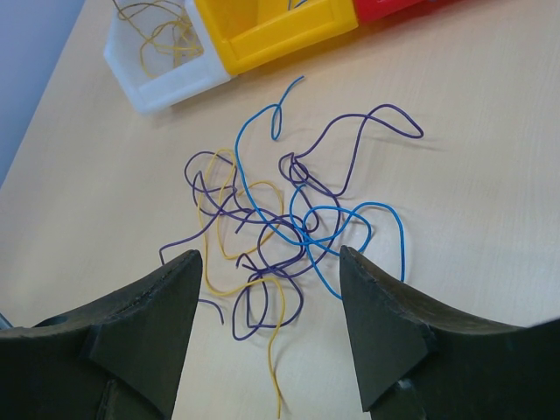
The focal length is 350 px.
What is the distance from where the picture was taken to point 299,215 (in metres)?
0.27

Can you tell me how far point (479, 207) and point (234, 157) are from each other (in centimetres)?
20.4

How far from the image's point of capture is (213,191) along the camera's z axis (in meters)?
0.32

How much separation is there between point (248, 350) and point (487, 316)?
6.29 inches

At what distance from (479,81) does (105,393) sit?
25.8 centimetres

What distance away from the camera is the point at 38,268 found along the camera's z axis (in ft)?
1.44

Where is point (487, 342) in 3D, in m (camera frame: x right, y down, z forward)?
(0.026, 0.016, 0.043)

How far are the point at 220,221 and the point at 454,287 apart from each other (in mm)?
189

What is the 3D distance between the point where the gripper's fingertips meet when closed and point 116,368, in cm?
8.2

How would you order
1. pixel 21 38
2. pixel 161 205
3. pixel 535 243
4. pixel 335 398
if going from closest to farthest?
pixel 535 243 < pixel 335 398 < pixel 161 205 < pixel 21 38

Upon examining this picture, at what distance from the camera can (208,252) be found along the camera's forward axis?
0.30 metres

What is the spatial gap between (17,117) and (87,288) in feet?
1.44

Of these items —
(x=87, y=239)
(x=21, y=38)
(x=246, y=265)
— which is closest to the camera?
(x=246, y=265)

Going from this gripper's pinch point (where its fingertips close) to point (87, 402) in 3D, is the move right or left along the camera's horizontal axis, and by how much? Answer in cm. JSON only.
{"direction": "left", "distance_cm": 3.2}

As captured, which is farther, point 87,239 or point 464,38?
point 87,239

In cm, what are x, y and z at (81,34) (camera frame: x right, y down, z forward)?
(-34.8, -31.0, 59.5)

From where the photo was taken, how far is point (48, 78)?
639 millimetres

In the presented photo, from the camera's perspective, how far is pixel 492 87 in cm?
21.9

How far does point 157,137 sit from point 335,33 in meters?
0.23

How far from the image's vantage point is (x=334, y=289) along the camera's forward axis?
0.23m

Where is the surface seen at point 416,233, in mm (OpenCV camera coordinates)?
(85, 13, 218)

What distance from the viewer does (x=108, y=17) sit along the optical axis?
0.56 m

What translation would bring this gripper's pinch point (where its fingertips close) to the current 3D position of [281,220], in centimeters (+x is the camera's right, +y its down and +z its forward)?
(0.5, -1.3, 10.7)

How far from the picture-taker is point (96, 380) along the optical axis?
0.217ft

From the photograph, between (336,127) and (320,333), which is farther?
(336,127)

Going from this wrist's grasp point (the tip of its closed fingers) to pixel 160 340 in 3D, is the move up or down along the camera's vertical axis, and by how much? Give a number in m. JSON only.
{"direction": "down", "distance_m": 0.018}
